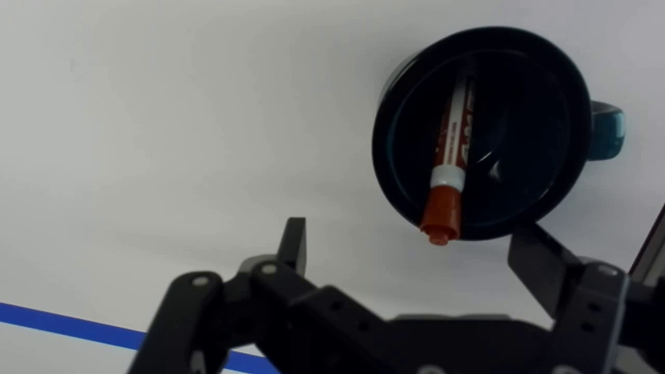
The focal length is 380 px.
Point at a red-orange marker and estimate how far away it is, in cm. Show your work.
Position in the image: (442, 216)
Edge pixels: (435, 152), (467, 156)
Span in pixels = sqrt((467 - 435)^2 + (156 - 152)^2) = 32 px
True span ≈ 1.6 cm
Depth = focal length * true span / span in pixels = 380 * 1.6 / 32 = 19.0 cm
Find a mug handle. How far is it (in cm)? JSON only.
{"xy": [608, 134], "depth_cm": 18.9}
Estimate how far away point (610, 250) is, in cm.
29.0
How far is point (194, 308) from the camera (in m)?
0.096
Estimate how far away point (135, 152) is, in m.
0.298
